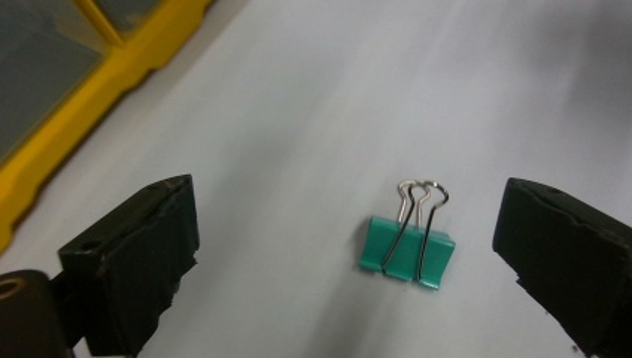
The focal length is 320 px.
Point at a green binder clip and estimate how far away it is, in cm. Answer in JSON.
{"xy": [409, 257], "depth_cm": 16.1}
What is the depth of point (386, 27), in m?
0.238
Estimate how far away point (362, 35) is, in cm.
23.6
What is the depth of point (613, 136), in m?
0.196
